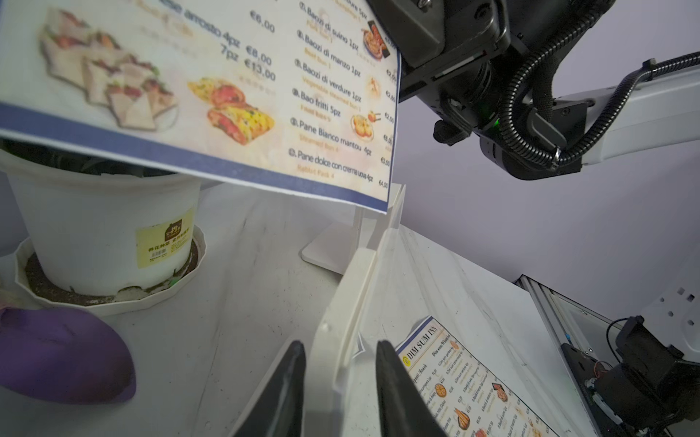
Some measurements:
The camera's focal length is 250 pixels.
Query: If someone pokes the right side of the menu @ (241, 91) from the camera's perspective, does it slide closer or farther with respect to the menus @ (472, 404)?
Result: farther
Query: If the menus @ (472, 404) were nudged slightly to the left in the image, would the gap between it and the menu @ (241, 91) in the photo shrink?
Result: yes
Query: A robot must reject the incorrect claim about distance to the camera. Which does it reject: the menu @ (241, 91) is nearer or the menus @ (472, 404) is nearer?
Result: the menus is nearer
